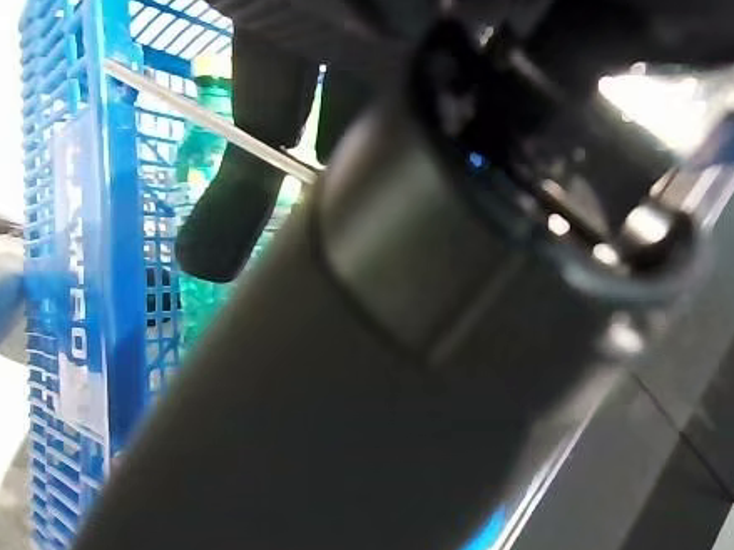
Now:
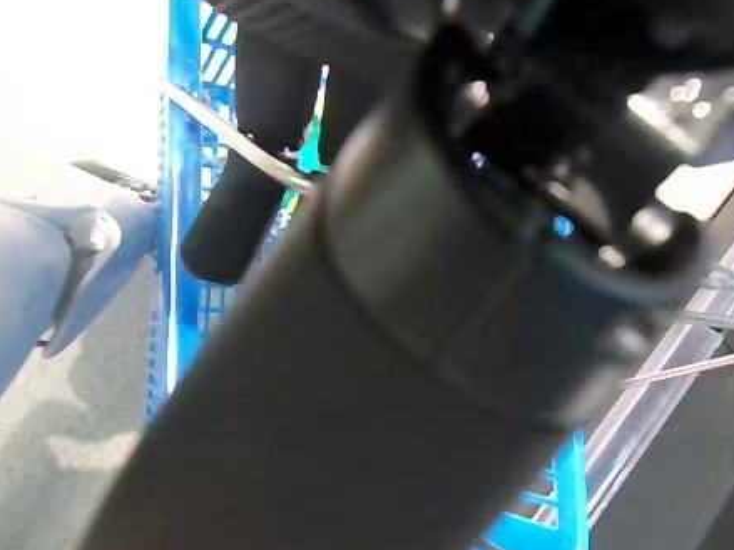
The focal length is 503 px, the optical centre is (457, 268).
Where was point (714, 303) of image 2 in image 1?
hidden
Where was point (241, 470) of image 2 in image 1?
on the gripper
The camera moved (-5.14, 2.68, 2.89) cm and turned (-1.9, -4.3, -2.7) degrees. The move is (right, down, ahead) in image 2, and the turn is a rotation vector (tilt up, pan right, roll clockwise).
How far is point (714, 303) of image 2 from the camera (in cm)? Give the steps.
Match in image 1: hidden, so can't triangulate
Depth by eye ≈ 57.2 cm
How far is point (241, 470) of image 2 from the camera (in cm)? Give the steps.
Match in image 1: it moves with the camera, so can't triangulate
Depth by eye ≈ 5.1 cm
